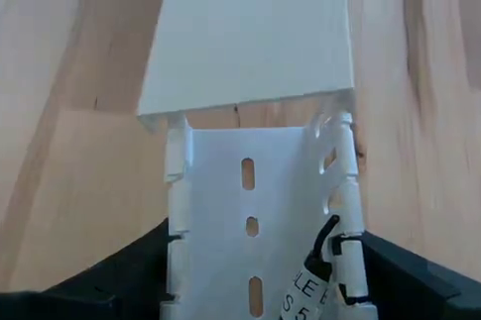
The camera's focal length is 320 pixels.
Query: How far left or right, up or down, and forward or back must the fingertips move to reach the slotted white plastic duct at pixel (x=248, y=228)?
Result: 0.1 inches left / 0.2 inches up / 0.2 inches back
